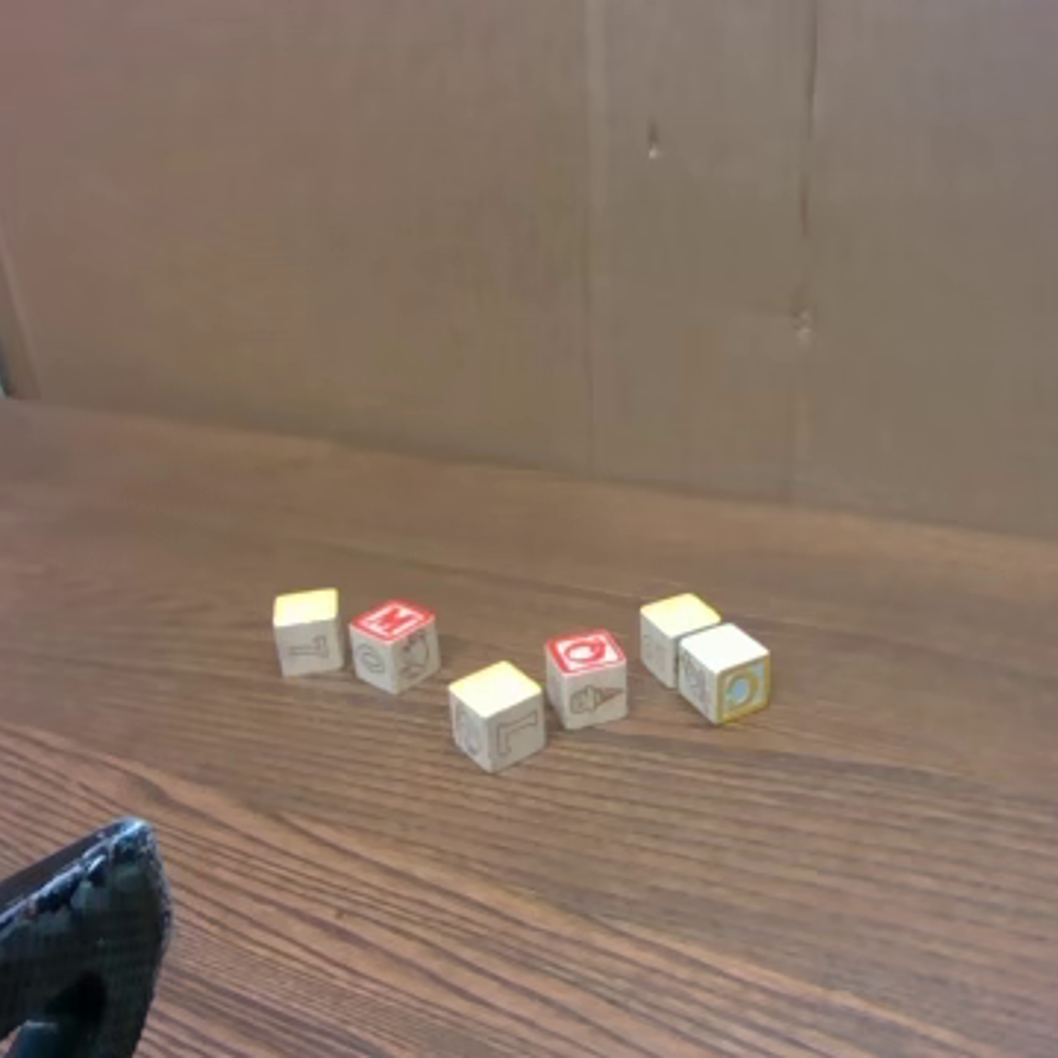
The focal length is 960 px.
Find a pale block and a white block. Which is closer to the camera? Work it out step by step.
Pale block: pixel (677, 615), depth: about 45.8 cm
White block: pixel (495, 695), depth: about 40.2 cm
Compare the depths: 40.2 < 45.8
Answer: white block
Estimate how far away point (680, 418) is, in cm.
66.6
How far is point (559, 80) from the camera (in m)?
0.611
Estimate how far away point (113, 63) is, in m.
0.767
